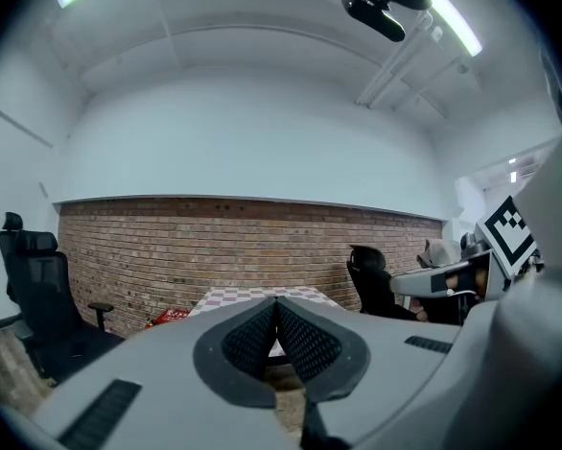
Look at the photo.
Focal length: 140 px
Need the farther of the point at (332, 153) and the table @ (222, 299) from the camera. The point at (332, 153).
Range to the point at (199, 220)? The point at (199, 220) sits about 1010 millimeters away.
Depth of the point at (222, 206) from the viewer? Somewhere near 1057 millimeters.
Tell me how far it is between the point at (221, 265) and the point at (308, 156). roughly 1090 millimeters
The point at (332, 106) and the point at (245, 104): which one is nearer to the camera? The point at (245, 104) is nearer.
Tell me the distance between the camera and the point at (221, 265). I'd say 1005 millimeters.
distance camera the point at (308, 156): Its depth is about 1103 millimeters.
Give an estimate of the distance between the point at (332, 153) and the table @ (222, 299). Roughly 1390 millimeters.
